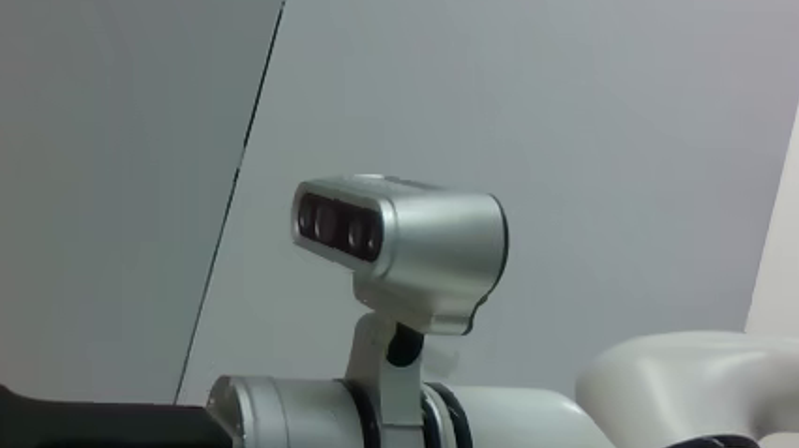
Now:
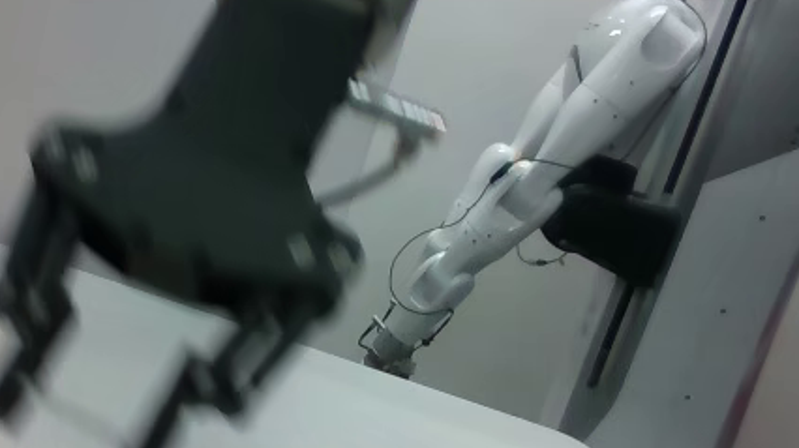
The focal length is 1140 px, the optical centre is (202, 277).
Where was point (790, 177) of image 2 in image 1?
out of view
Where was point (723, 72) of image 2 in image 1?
out of view
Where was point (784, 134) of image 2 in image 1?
out of view
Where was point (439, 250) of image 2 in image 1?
out of view
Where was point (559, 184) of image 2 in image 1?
out of view
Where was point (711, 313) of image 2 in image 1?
out of view
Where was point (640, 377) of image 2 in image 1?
out of view
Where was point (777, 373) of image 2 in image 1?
out of view
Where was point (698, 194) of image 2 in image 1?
out of view
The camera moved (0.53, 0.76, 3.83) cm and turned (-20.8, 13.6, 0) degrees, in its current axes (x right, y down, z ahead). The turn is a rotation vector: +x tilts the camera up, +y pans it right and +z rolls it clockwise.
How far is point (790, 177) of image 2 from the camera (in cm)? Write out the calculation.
In image 1: out of view, so can't triangulate
Depth by eye ≈ 188.1 cm
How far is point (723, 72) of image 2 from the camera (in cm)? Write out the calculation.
In image 1: out of view, so can't triangulate
Depth by eye ≈ 190.0 cm
